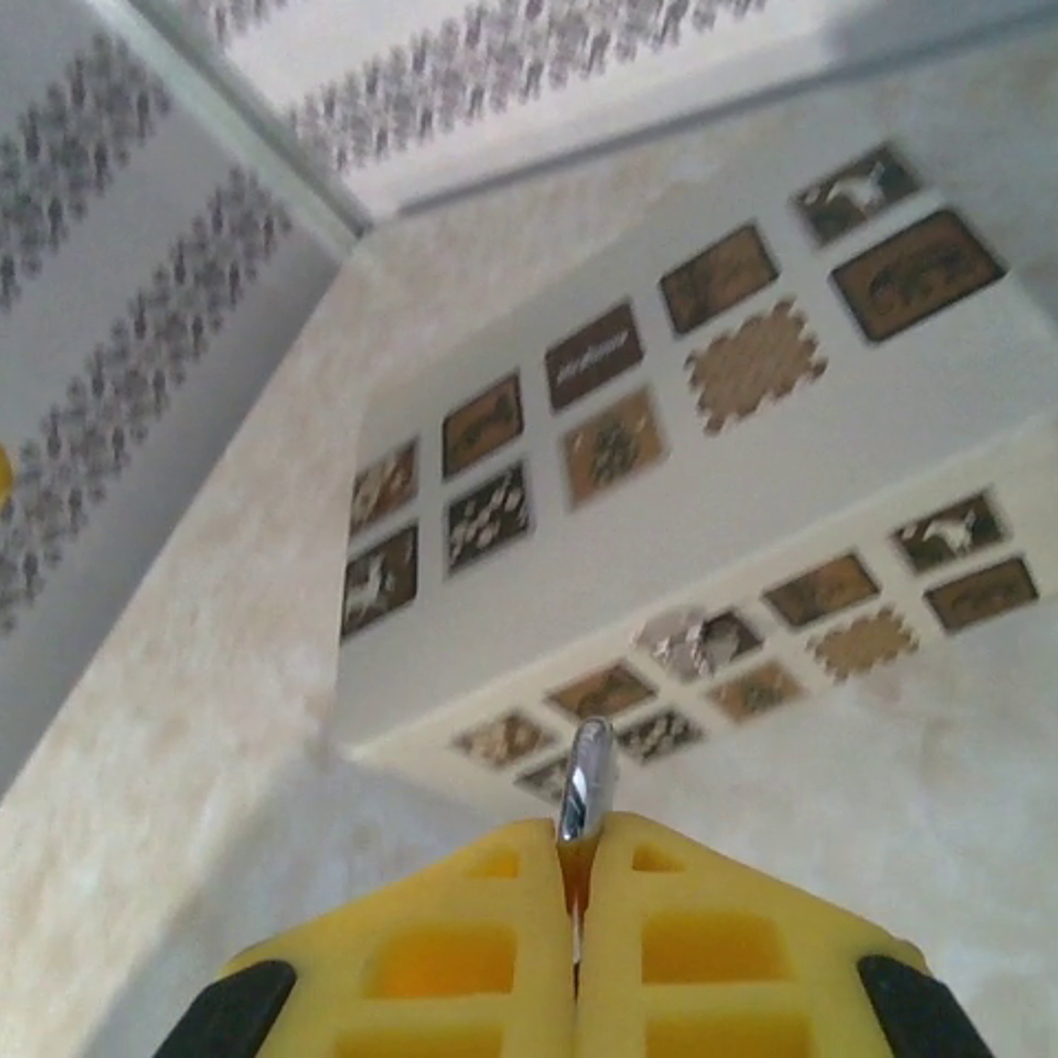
[INFO] camera-to-thin silvery key distance: 89 mm
[INFO] width across the white box: 243 mm
[INFO] dist the small silvery fitting at pixel (x=704, y=640) to the thin silvery key at pixel (x=585, y=785): 166 mm
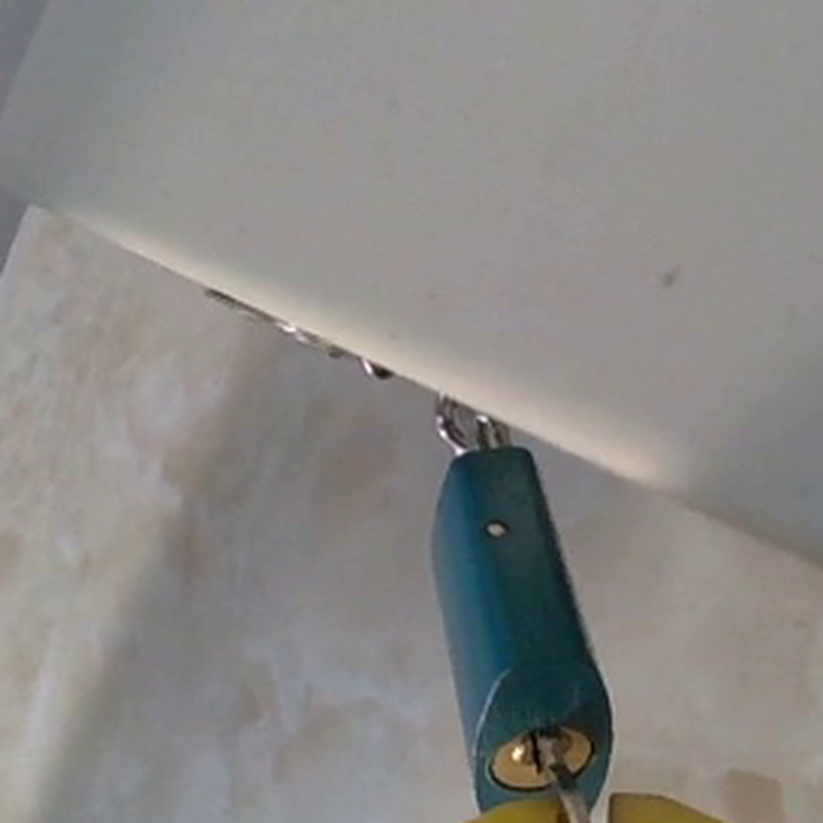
[INFO] camera-to-small blue padlock distance: 90 mm
[INFO] dist the key at pixel (x=568, y=803) to the small blue padlock at pixel (x=517, y=616): 14 mm
